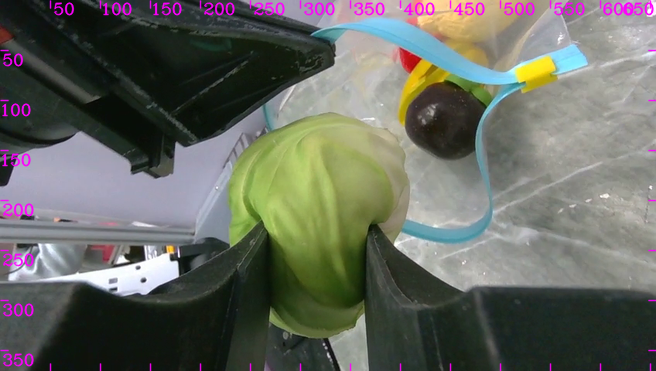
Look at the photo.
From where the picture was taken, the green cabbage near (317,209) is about 4.6 in away.
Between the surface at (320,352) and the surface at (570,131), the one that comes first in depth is the surface at (570,131).
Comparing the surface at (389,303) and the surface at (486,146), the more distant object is the surface at (486,146).
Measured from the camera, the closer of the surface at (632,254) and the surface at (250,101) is the surface at (250,101).
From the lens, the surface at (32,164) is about 20.8 in away.
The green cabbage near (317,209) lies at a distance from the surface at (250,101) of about 3.3 in.
